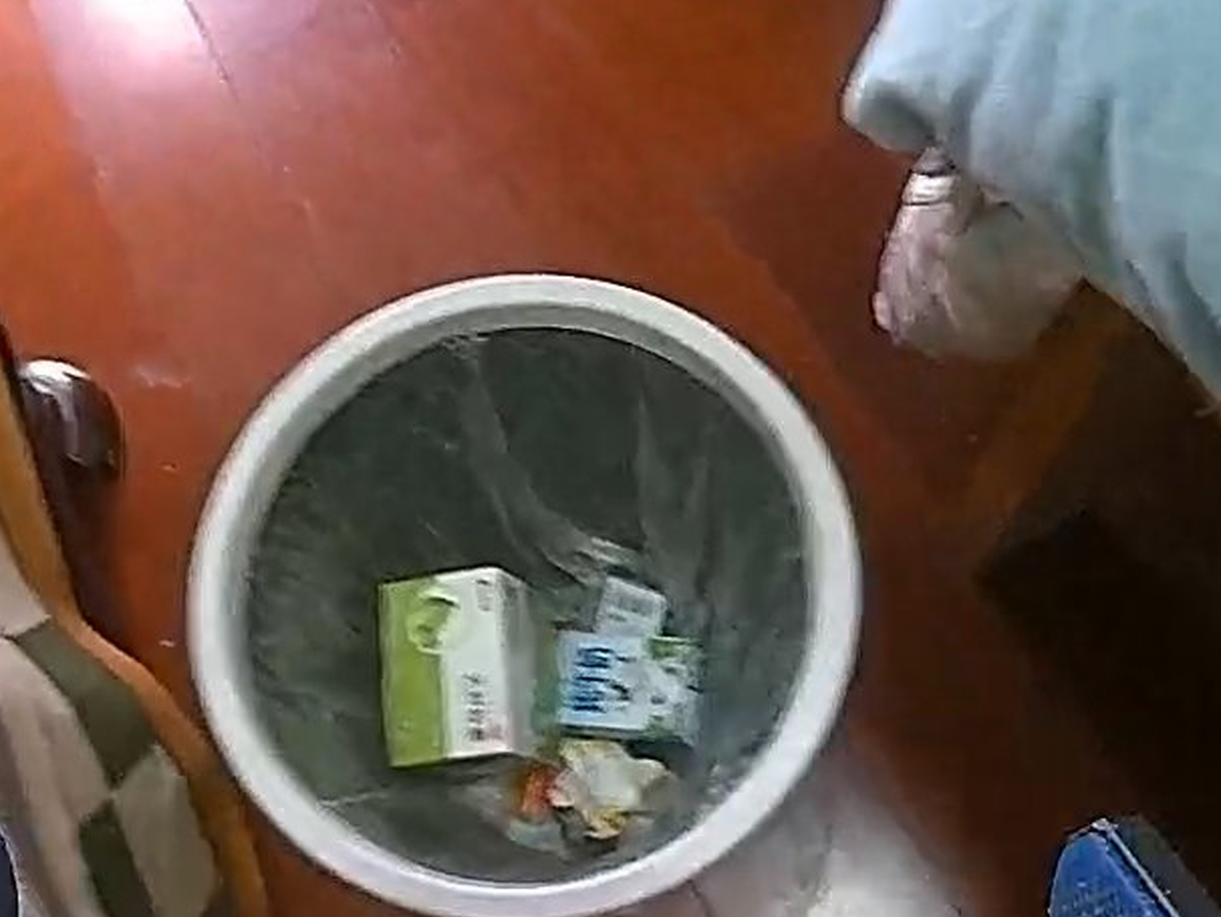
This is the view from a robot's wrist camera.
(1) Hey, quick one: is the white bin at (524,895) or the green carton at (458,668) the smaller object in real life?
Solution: green carton
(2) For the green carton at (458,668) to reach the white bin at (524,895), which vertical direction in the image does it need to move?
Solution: down
